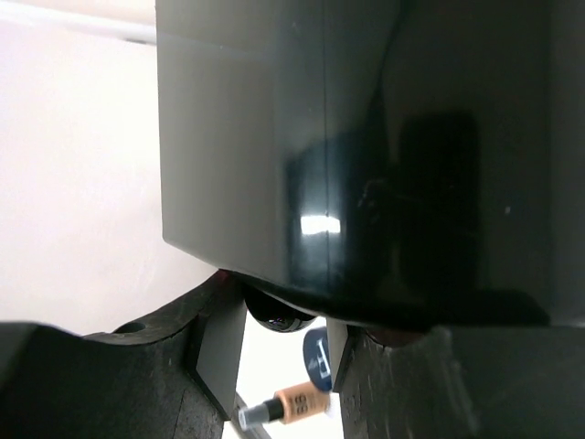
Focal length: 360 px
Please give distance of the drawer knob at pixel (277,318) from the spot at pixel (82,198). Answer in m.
0.638 m.
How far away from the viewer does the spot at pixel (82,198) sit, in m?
0.635 m.
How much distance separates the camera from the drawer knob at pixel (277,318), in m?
0.128 m.
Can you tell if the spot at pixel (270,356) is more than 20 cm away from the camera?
Yes.
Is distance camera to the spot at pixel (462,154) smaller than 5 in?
Yes.
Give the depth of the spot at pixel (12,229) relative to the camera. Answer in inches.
23.2 in.
